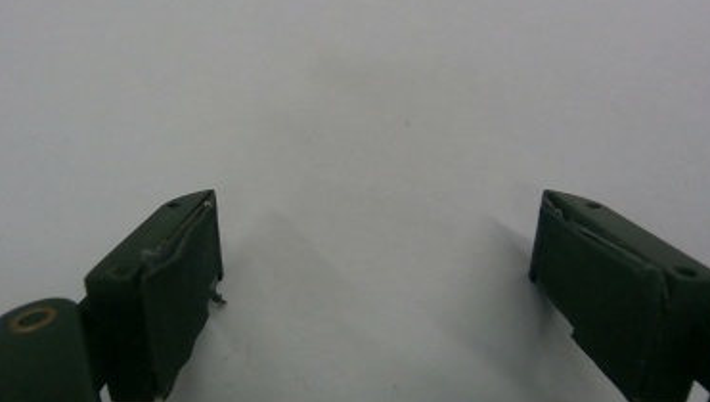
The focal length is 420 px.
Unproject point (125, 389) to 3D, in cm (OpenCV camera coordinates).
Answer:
(-3.4, 2.8, 6.1)

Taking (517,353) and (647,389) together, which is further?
(517,353)

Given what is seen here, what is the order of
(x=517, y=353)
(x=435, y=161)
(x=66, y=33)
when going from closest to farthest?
(x=517, y=353), (x=435, y=161), (x=66, y=33)

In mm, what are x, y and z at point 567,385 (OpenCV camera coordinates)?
(47, 41, 94)

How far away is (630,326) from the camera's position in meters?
0.07

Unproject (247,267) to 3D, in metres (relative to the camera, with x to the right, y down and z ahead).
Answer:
(-0.027, 0.017, 0.104)

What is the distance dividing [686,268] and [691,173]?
0.08 m

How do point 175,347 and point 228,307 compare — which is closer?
point 175,347

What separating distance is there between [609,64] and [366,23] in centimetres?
8.5

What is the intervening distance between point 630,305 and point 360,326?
2.14 inches

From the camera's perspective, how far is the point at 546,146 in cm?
12.5

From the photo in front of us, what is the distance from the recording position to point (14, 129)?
0.12 metres

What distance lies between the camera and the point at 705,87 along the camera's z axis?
0.14 m

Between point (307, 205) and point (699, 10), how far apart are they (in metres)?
0.17

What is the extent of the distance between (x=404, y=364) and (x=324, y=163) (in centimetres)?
5.7

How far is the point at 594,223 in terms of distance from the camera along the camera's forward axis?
7.5cm

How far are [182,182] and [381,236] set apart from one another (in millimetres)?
57

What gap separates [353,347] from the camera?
0.10 meters

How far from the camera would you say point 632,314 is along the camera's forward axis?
0.212ft

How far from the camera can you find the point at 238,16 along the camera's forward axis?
148 millimetres

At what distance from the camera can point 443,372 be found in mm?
95

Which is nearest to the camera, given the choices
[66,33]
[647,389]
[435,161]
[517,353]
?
[647,389]

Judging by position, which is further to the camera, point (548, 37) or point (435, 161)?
point (548, 37)
